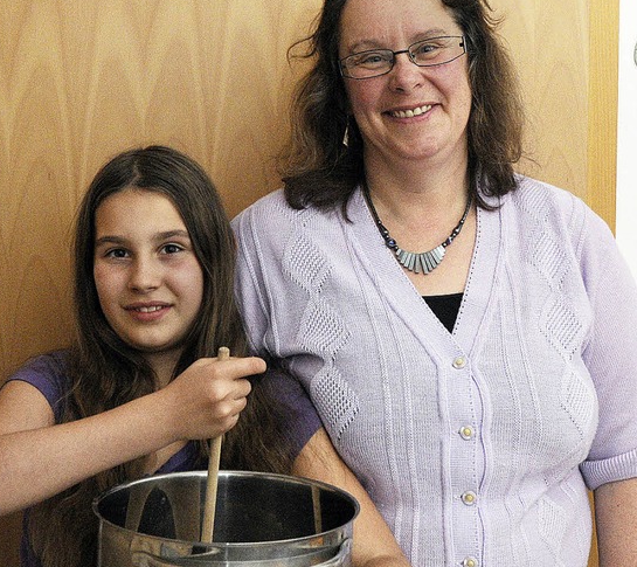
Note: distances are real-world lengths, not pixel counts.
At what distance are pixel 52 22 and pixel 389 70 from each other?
1.59ft

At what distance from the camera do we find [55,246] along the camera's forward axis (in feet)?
4.46

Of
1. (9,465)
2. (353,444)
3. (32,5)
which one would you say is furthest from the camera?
(32,5)

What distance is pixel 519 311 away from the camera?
1.14m

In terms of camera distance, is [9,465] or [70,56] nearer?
[9,465]

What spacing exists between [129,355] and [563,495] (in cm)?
53

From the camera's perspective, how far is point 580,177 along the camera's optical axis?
4.58ft

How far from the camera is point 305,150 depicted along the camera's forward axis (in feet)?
4.17

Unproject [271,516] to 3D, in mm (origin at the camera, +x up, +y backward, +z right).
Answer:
(-215, -919, -43)

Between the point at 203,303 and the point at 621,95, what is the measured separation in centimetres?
68

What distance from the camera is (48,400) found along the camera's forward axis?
107 centimetres

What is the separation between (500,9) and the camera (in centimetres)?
137

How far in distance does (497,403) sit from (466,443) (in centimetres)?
6

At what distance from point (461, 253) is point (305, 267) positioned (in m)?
0.19

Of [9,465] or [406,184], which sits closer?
[9,465]

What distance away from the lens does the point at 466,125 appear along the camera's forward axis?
124 centimetres

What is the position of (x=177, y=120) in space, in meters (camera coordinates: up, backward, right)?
(0.22, -1.35, -0.19)

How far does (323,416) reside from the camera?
1.13m

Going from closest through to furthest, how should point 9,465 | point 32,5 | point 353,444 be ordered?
1. point 9,465
2. point 353,444
3. point 32,5

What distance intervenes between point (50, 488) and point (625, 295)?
69cm

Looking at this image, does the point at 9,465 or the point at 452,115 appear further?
the point at 452,115

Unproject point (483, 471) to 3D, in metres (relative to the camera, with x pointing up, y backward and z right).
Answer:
(-0.20, -1.09, 0.18)

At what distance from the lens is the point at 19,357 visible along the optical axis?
1.37 m
